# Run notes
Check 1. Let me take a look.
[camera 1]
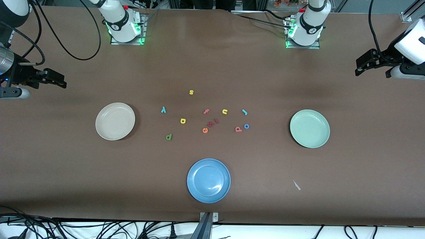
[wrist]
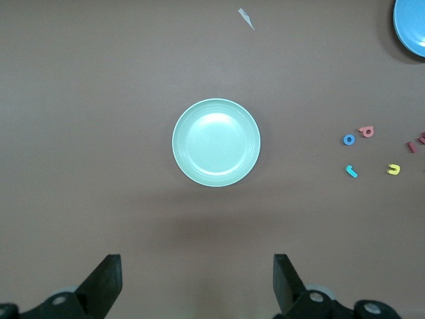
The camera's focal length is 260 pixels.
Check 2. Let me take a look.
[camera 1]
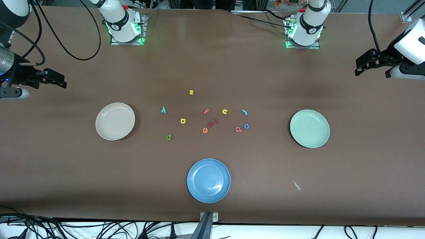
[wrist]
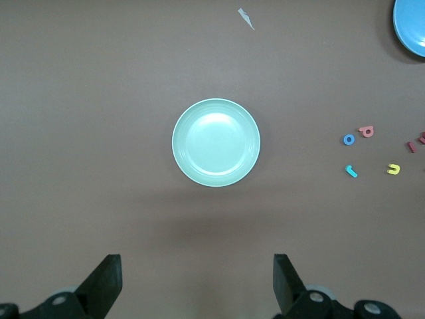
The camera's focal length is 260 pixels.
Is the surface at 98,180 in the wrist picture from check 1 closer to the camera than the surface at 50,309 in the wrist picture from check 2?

No

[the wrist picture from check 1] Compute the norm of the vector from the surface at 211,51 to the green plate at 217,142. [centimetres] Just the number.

20.4

